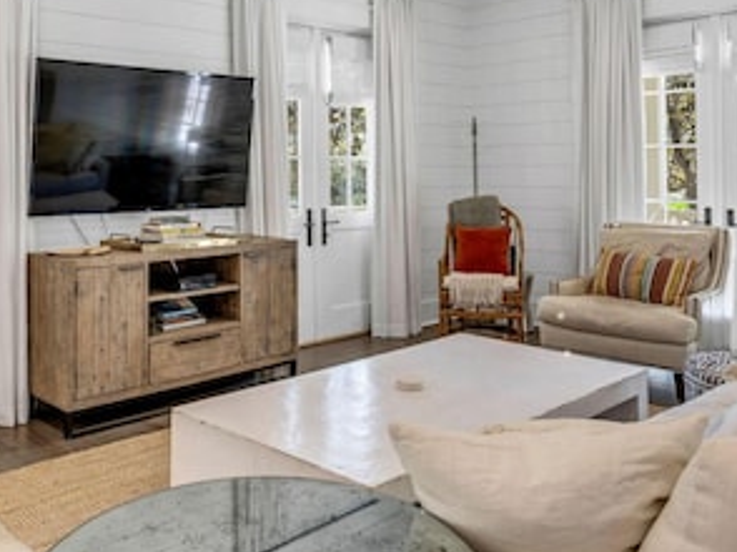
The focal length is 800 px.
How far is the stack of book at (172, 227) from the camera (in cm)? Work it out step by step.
Edge pixels: (140, 228), (203, 226)
Actual size ≈ 35.3 cm
Apparent size = √((203 - 140)² + (228 - 226)²) = 63 px
Distance from the camera = focal length · actual size / apparent size = 800 · 35.3 / 63 = 448.3 cm
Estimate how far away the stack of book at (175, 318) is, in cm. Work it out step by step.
Edge pixels: (151, 326), (206, 315)
Actual size ≈ 30.0 cm
Apparent size = √((206 - 151)² + (326 - 315)²) = 56 px
Distance from the camera = focal length · actual size / apparent size = 800 · 30.0 / 56 = 428.6 cm
